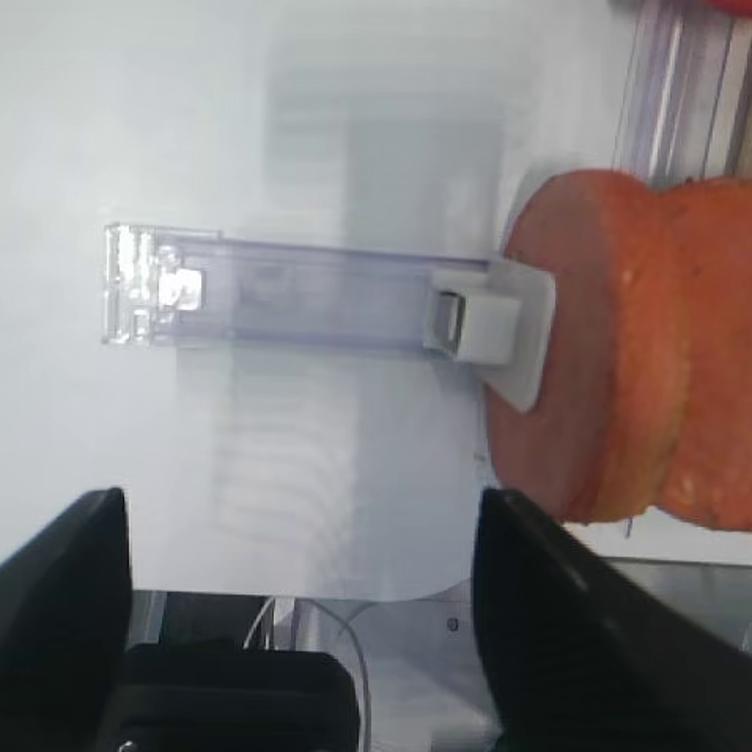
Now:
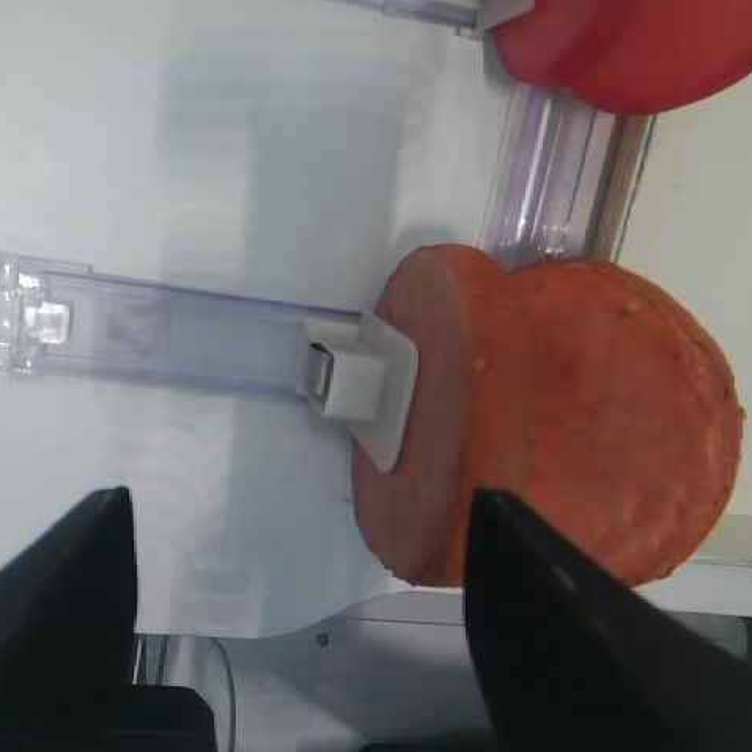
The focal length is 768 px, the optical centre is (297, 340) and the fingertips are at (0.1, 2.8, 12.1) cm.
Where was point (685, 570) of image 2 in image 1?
out of view
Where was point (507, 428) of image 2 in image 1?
[661, 343]
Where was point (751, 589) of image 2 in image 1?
out of view
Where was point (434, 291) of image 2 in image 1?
[572, 215]
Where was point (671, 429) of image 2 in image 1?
out of view
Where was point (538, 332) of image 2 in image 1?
[682, 257]
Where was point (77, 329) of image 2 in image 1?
[211, 294]
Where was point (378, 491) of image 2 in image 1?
[517, 434]
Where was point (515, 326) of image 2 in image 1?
[663, 237]
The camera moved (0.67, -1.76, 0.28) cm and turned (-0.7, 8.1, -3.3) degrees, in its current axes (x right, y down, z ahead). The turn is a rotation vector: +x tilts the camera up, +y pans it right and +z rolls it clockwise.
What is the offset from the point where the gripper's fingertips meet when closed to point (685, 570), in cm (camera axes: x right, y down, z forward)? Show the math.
In image 1: out of view, so can't triangulate
Depth ≈ 29.9 cm
Right of the camera ≈ 14.9 cm
Down from the camera ≈ 8.8 cm
From the fingertips = (right, down, depth) - fingertips = (14.9, 8.8, 29.9) - (0.1, 2.8, 12.1) = (14.8, 6.0, 17.8) cm
If I closed now, would that point be between the fingertips? no
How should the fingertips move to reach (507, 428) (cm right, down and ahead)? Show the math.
In image 1: (661, 343)
Lens distortion: small
With the camera's turn undone = (661, 343) rotated by (0.7, -8.1, 3.3) degrees = (535, 350)
Disparity in y = 350 - 428 = -78 px
Pixels from centre = 350 - 340 = 10 px
Depth = (focal length * move down - pixels from centre * move ahead) / disparity = (768 * (-1.76) - 10 * 0.28) / (-78) = (-1351.68 - 2.8) / (-78) = -1354.48 / (-78) = 17.4 cm
Right of the camera = (x - centre x) * depth / focal length = (507 - 297) * 17.4 / 768 = 4.8 cm
Down from the camera = (y - centre y) * depth / focal length = (428 - 340) * 17.4 / 768 = 2.0 cm
From the fingertips = (right, down, depth) - fingertips = (4.8, 2.0, 17.4) - (0.1, 2.8, 12.1) = (4.7, -0.8, 5.3) cm
If I closed now, would that point be between the fingertips? no
